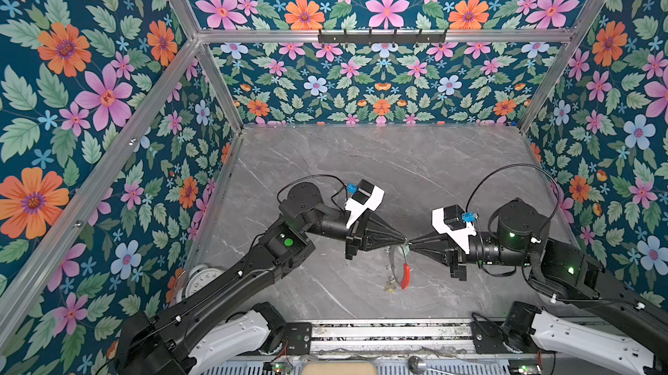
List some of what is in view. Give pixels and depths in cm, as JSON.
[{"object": "aluminium base rail", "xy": [456, 337], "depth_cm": 76.5}]
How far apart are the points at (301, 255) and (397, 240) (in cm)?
17.7
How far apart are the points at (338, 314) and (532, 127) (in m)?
1.02
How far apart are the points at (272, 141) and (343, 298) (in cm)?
64.6
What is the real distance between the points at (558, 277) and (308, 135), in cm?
95.3
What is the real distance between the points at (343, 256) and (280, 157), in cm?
45.8
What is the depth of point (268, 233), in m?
0.55
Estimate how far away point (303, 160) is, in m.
1.12
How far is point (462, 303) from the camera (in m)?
0.81
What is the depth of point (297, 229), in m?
0.52
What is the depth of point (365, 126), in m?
1.25
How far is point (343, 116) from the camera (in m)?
1.23
